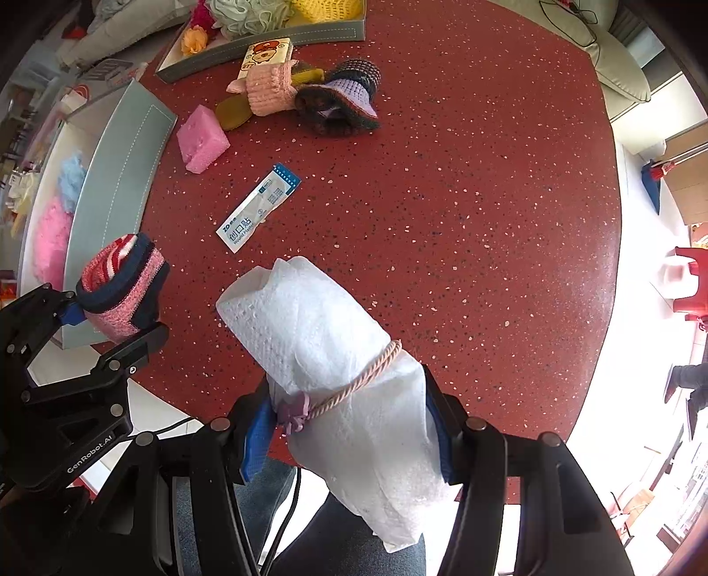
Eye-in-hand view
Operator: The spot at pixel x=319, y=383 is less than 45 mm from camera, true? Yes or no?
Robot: no
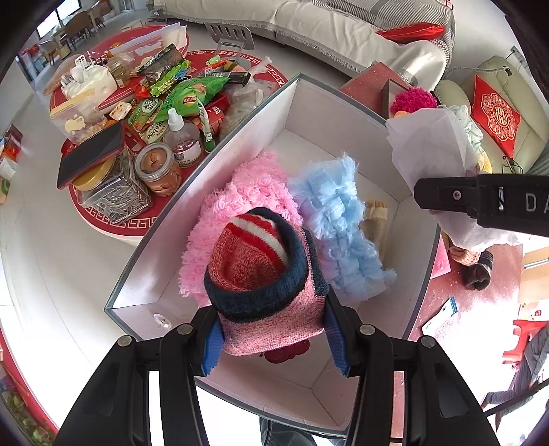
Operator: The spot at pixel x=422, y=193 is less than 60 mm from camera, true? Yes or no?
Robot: no
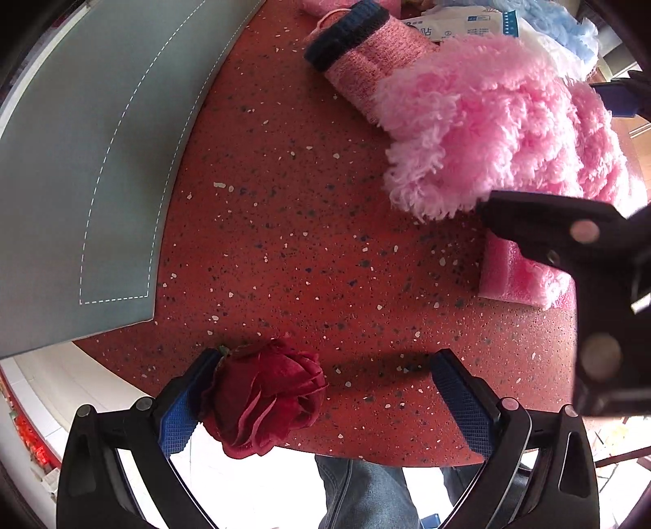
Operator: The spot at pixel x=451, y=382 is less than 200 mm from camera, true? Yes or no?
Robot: yes
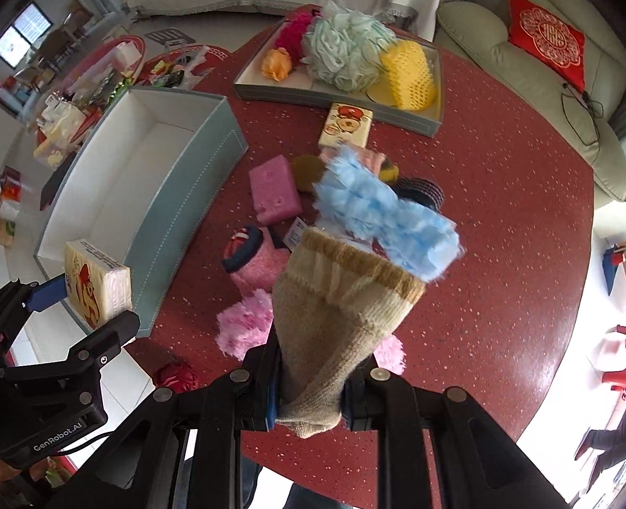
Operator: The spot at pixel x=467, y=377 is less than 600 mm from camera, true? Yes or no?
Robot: yes
